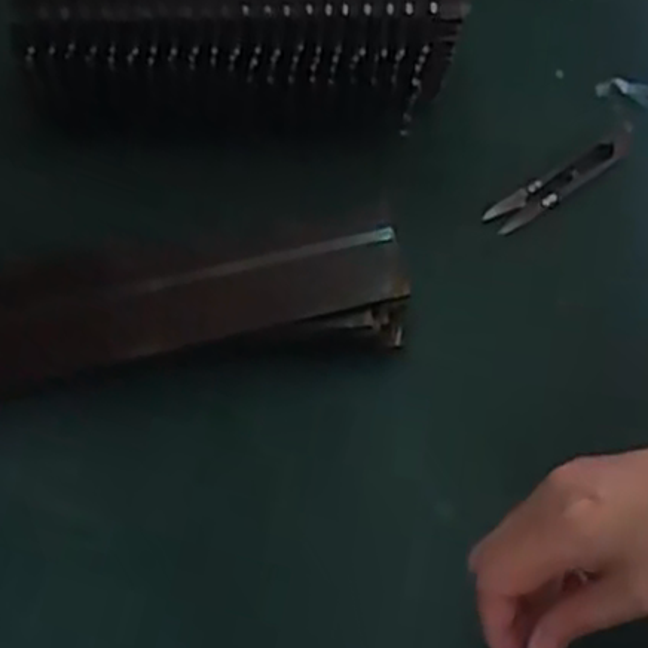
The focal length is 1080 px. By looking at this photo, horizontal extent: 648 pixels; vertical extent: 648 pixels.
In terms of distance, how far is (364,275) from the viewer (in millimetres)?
601

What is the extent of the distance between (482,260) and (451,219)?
0.034 metres

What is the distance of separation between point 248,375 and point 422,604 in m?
0.155

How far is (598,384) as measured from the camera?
1.961 feet

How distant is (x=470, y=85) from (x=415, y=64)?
105mm

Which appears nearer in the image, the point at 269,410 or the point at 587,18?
the point at 269,410

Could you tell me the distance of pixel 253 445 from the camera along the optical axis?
0.571 meters

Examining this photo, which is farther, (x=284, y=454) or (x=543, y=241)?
(x=543, y=241)

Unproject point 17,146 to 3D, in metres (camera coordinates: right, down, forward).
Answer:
(-0.208, -0.120, 0.744)

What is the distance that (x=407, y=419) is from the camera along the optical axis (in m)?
0.588

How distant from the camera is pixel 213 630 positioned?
1.748 ft

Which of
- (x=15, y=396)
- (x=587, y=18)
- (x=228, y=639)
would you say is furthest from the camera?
(x=587, y=18)

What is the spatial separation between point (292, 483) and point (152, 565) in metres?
0.083

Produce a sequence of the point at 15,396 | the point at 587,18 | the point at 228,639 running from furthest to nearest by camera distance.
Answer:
the point at 587,18, the point at 15,396, the point at 228,639

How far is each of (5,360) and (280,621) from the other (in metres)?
0.211

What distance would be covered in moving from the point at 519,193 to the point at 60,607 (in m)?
0.356

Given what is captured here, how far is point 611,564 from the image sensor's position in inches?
15.94

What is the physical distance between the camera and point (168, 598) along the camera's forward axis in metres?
0.543

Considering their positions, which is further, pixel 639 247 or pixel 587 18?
pixel 587 18

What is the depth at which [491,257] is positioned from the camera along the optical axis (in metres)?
0.629

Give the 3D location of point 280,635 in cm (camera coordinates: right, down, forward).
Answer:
(-2.2, 15.3, 52.5)

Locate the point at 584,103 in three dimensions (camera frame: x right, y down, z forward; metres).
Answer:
(0.168, -0.142, 0.697)

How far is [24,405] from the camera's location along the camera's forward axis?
595 mm
